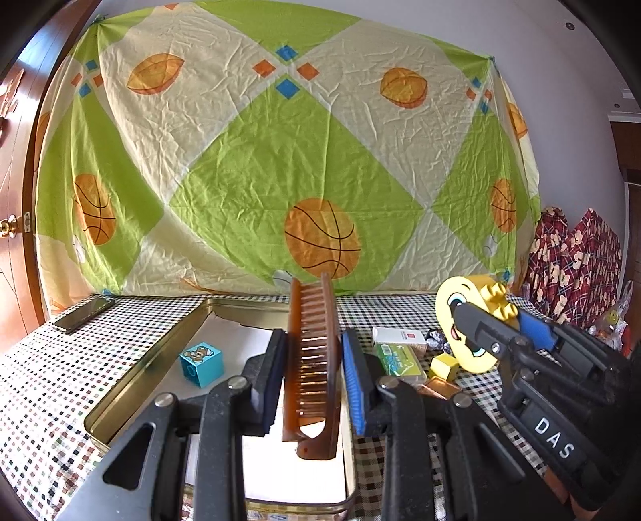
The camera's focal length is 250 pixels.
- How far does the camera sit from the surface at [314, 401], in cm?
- 10.0 cm.
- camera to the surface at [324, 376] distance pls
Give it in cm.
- 10.5 cm.
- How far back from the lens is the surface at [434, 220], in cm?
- 50.8 cm.
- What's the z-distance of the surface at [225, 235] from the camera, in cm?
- 44.7 cm.
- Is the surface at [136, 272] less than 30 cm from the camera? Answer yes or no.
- No.
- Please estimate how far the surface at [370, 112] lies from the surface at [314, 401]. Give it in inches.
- 20.6 in.
